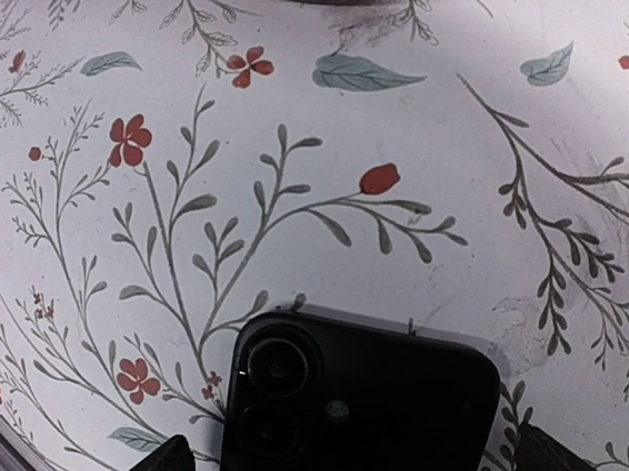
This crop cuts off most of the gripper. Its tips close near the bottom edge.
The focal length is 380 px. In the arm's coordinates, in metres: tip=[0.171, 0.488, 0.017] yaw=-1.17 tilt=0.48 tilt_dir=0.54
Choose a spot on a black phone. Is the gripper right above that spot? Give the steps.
Black phone: pixel (360, 429)
Spot straight below the gripper: (355, 458)
Offset right in the picture ≈ 0.002 m
Offset up in the picture ≈ 0.009 m
Picture right, in the arm's axes = (cos(yaw), sin(yaw)) = (cos(-1.17), sin(-1.17)) = (0.390, -0.921)
Picture up, in the arm's axes = (-sin(yaw), cos(yaw)) = (0.921, 0.390)
Move = offset right × picture right + offset up × picture up = 0.002 × (0.390, -0.921) + 0.009 × (0.921, 0.390) = (0.009, 0.002) m
Goal = tip + move = (0.171, 0.488) + (0.009, 0.002) = (0.180, 0.490) m
Length of the move = √(0.009² + 0.002²) = 0.009 m
Lined up (within 0.02 m)? 0.009 < 0.02, so yes
